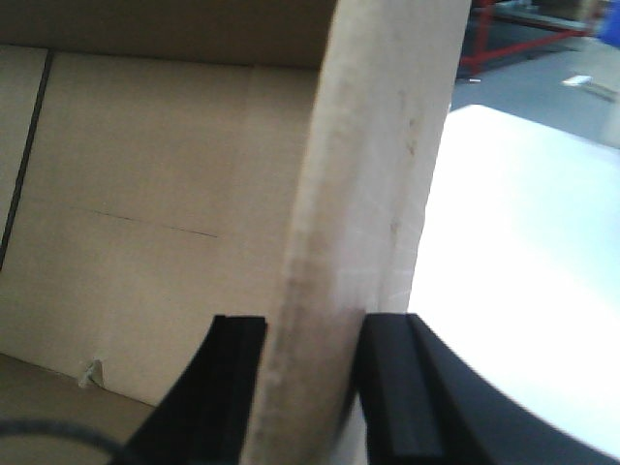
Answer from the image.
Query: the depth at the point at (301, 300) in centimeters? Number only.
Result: 7.0
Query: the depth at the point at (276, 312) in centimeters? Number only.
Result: 6.9
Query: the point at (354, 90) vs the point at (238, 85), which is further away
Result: point at (238, 85)
